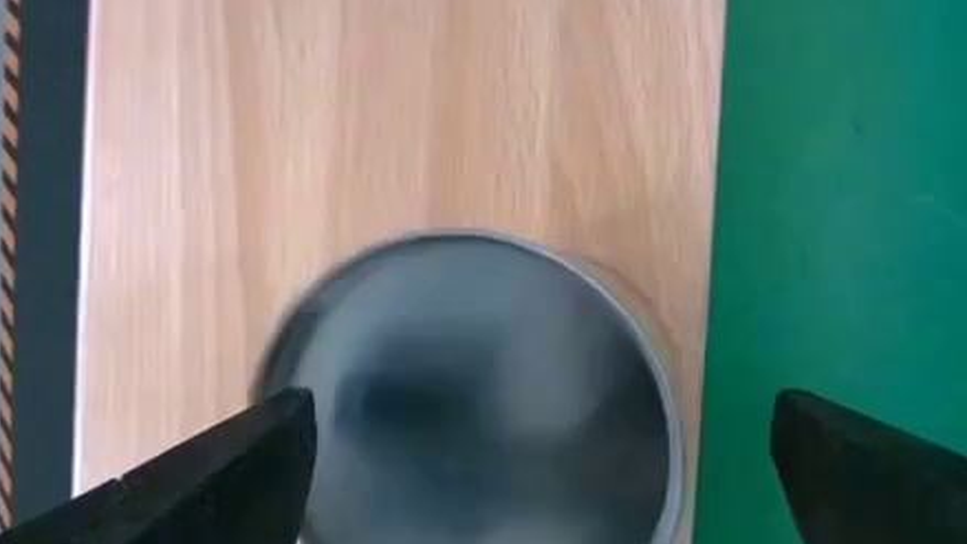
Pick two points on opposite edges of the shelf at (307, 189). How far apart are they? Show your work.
Real size ≈ 18.9 cm
Endpoints: (87, 189), (710, 189)
Size in pixels = 710 − 87 = 623 px
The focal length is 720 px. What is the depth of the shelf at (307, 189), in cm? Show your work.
Depth = focal length × real size ÷ size in pixels = 720 × 18.9 ÷ 623 = 21.8 cm
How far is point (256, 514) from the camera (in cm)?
8.5
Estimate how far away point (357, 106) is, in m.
0.208
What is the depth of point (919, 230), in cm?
21.1
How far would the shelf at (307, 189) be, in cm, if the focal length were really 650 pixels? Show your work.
Depth = focal length × real size ÷ size in pixels = 650 × 18.9 ÷ 623 = 19.7 cm
